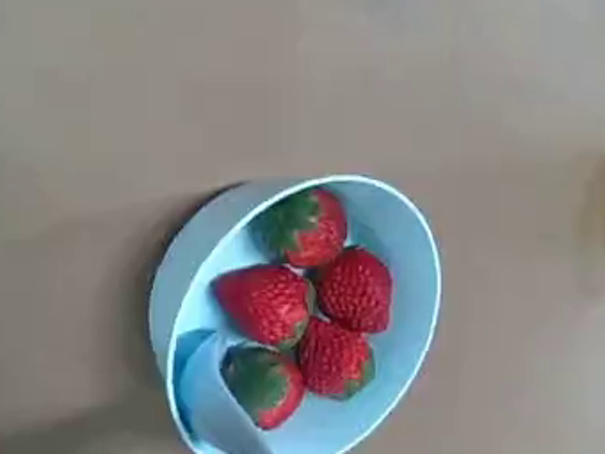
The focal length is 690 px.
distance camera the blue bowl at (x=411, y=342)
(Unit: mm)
293 mm

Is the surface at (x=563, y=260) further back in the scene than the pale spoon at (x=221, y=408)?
Yes

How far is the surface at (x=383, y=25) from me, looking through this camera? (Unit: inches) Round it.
12 in

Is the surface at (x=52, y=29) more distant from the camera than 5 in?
Yes

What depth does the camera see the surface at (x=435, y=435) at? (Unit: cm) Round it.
40 cm

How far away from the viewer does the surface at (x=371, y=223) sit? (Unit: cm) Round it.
29 cm

